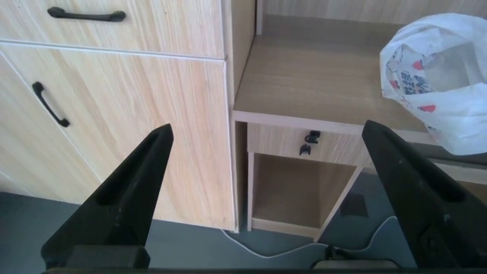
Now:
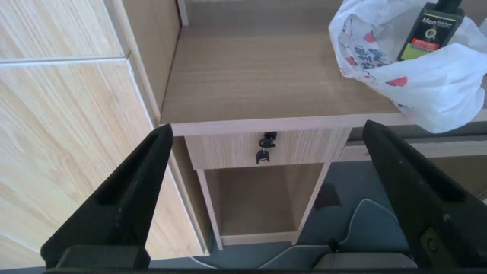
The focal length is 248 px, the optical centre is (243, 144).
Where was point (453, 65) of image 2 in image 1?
[478, 101]
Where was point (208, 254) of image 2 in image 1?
[237, 231]
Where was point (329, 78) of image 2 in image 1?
[373, 96]
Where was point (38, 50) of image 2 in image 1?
[171, 48]
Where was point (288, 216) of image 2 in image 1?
[314, 213]
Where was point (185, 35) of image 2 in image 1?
[257, 43]
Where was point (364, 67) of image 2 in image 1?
[406, 91]
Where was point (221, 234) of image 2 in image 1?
[253, 215]
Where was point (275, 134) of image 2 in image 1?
[319, 133]
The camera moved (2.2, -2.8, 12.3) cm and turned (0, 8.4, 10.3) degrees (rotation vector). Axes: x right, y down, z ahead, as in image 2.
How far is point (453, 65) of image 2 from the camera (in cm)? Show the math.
Match in image 1: (478, 101)
Lens distortion: small
With the camera's turn undone = (478, 101) rotated by (0, -8.4, -10.3) degrees = (407, 72)
Disparity in x = 407 - 453 = -46 px
Pixels from centre = 407 - 243 = 164 px
Depth = (focal length · move right - pixels from centre · move ahead) / disparity = (248 · 2.2 - 164 · 12.3) / (-46) = (545.6 - 2017.2) / (-46) = -1471.6 / (-46) = 32.0 cm
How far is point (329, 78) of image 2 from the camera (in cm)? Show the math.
Match in image 1: (373, 96)
Lens distortion: small
With the camera's turn undone = (373, 96) rotated by (0, -8.4, -10.3) degrees = (320, 81)
Disparity in x = 320 - 329 = -9 px, too small to triangulate
Estimated depth ≈ 45.9 cm
